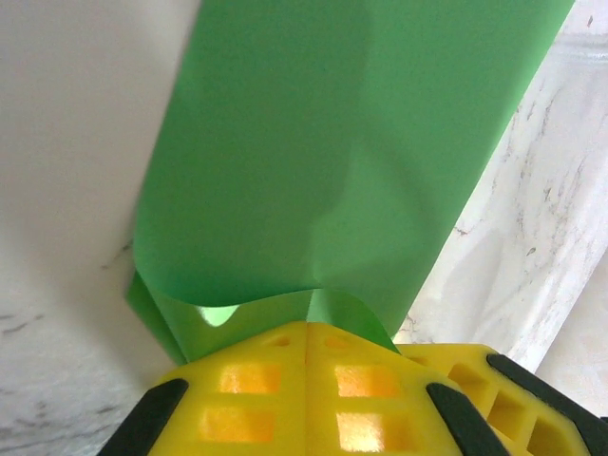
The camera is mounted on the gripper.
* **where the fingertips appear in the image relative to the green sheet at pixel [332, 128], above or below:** Below.
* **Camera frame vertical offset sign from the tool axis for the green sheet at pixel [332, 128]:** Up.
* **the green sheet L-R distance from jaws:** Right by 0.5 cm.
